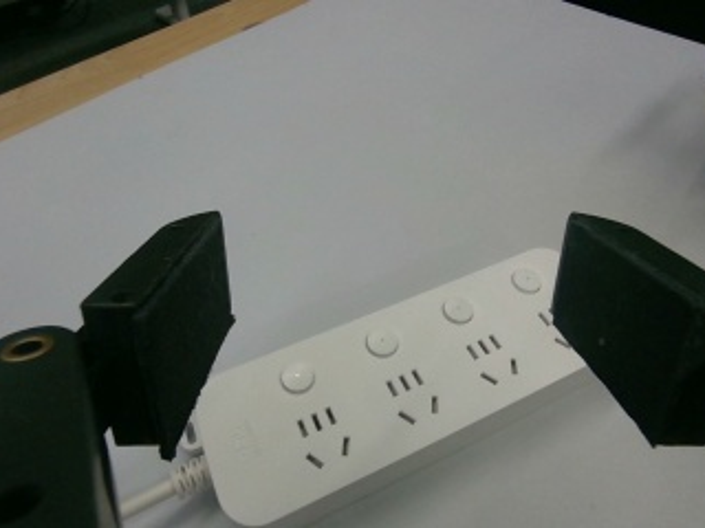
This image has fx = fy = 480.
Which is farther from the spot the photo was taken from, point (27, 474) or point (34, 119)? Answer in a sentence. Comparing point (34, 119) and point (27, 474), the more distant object is point (34, 119).
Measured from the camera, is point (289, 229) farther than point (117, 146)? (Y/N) N.
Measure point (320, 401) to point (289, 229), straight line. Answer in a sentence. In the real scene, point (320, 401) and point (289, 229) are separated by 13.5 cm, point to point.
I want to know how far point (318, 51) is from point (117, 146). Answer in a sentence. The estimated distance from point (117, 146) to point (318, 51) is 20.5 cm.
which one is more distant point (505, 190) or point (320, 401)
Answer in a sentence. Ranking point (505, 190) and point (320, 401) by depth, the farther comes out as point (505, 190).
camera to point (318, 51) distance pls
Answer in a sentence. The photo places point (318, 51) at a depth of 45.5 cm.
